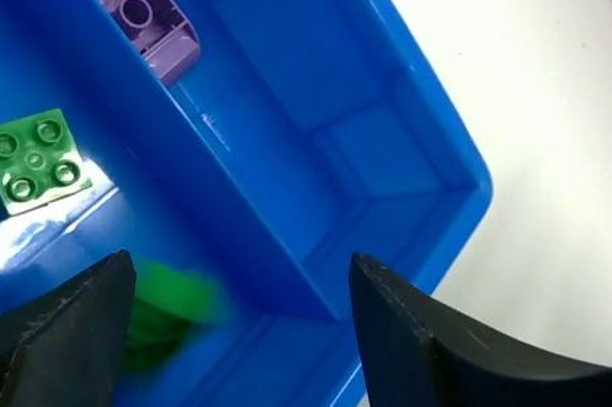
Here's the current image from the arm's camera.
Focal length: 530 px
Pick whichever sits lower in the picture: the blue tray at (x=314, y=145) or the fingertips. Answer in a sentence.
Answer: In the picture, the fingertips appear lower than the blue tray at (x=314, y=145).
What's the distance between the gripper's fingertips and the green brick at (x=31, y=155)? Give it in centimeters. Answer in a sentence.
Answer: The Euclidean distance from the gripper fingertips to the green brick at (x=31, y=155) is 9.1 cm.
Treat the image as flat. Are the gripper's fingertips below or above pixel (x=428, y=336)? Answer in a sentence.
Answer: The gripper's fingertips appear above pixel (x=428, y=336) in the image.
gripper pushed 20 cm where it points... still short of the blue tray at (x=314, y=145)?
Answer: Nope
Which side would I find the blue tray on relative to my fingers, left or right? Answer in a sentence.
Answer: Compared with the jaws, the blue tray is off to the right.
